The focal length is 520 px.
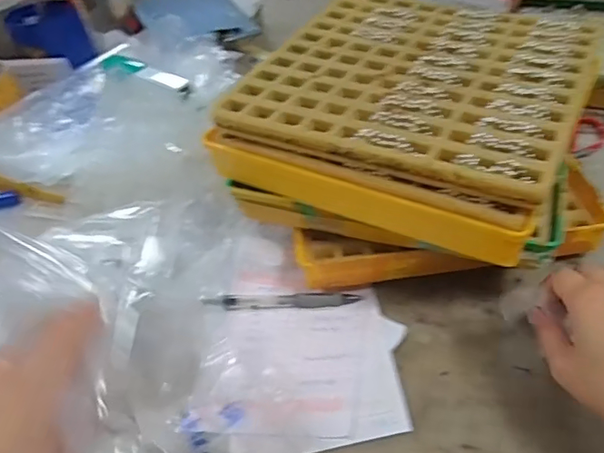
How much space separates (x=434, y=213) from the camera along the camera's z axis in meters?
0.361

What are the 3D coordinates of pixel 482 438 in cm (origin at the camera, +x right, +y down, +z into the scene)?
(12.4, 14.6, 33.3)

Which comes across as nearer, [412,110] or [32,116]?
[412,110]

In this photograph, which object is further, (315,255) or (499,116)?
(315,255)

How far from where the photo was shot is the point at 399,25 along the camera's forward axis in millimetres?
500

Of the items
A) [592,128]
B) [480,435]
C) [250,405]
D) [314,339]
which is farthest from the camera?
[592,128]

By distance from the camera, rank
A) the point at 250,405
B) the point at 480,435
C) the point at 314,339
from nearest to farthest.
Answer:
the point at 480,435 → the point at 250,405 → the point at 314,339

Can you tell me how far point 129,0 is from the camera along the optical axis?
2.990ft

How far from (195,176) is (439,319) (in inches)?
12.17

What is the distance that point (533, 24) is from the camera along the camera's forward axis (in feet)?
1.573

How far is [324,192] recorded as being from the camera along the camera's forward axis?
1.331 feet

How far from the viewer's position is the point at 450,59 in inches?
17.47

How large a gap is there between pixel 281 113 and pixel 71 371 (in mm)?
230

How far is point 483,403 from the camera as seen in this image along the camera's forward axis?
1.159 feet

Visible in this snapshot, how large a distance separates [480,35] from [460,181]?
0.203 metres

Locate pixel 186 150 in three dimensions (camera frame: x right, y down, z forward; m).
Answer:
(-0.119, -0.079, 0.572)

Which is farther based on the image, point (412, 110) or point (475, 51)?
point (475, 51)

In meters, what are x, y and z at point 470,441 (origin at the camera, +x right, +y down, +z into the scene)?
(0.116, 0.147, 0.333)

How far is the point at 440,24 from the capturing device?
0.496 metres

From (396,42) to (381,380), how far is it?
0.303m

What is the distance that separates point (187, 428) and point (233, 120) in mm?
230

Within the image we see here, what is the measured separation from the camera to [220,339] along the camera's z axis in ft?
1.390

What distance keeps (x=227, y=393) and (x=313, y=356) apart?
7.0 centimetres
